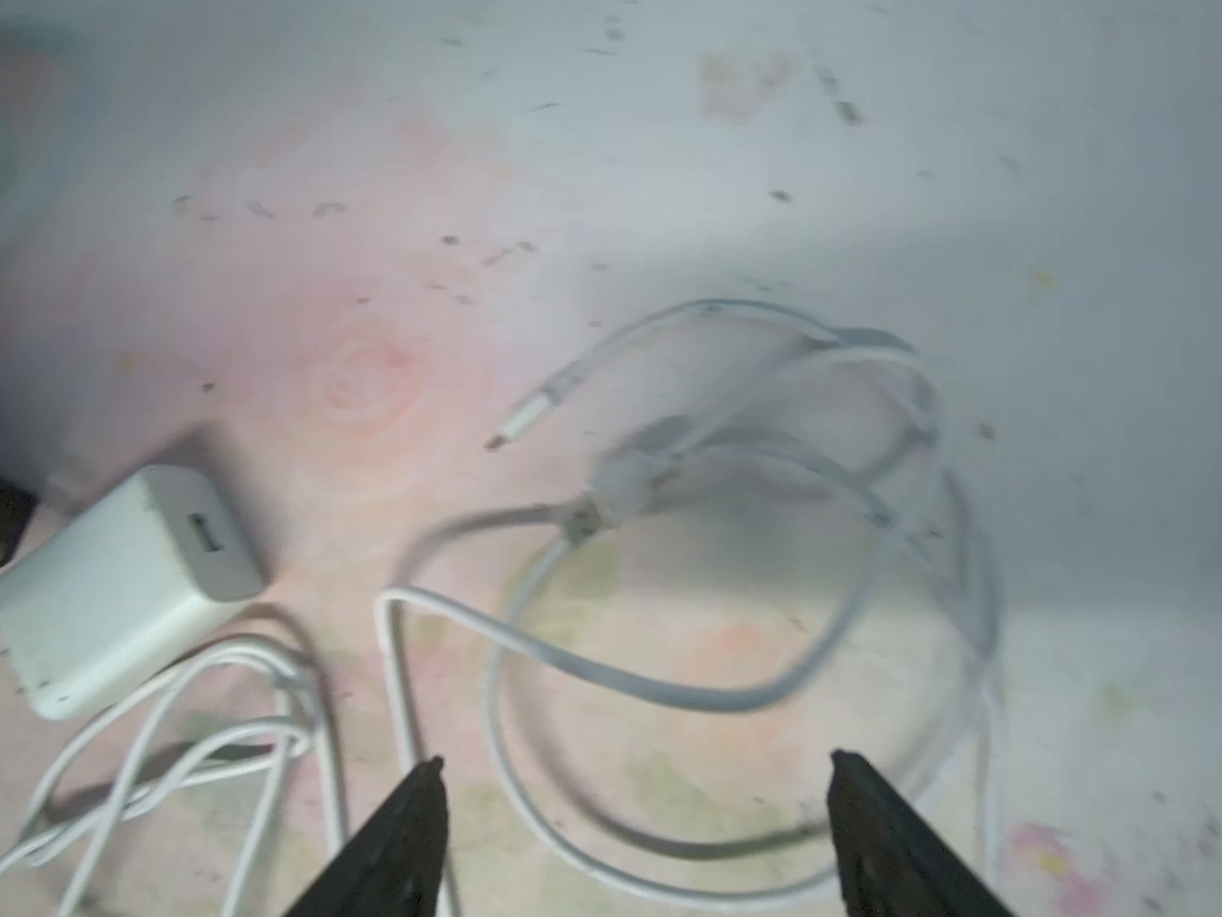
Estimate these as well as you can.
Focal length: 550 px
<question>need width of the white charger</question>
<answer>1.9 in</answer>
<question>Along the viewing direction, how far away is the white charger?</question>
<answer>6.4 in</answer>
